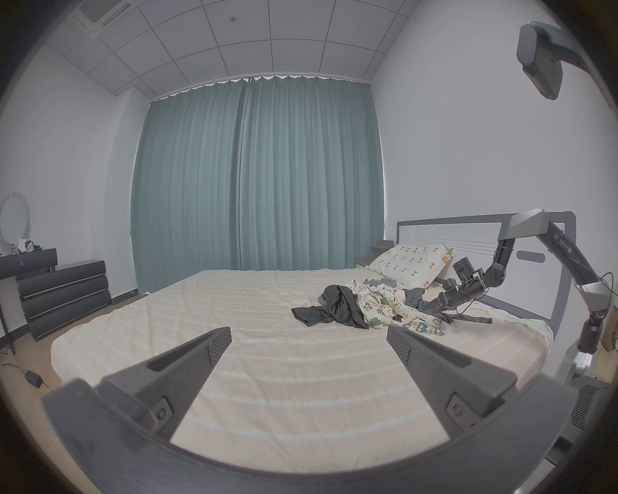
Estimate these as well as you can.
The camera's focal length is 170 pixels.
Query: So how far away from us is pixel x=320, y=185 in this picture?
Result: 70.4 in
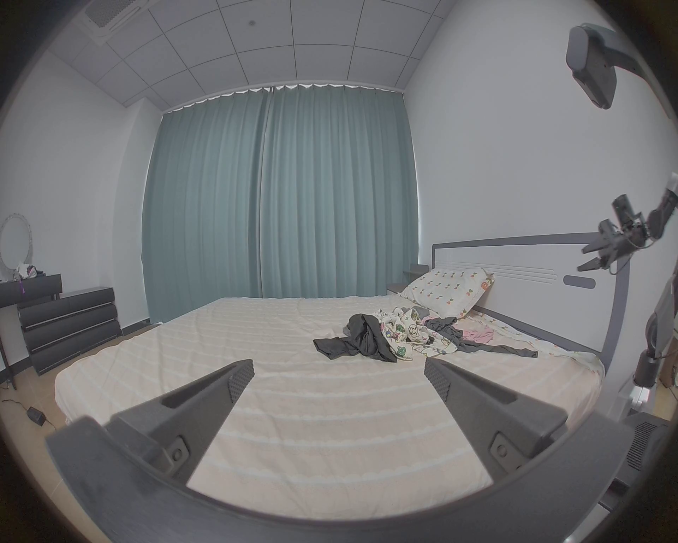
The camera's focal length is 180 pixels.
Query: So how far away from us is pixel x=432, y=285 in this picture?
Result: 49.1 in
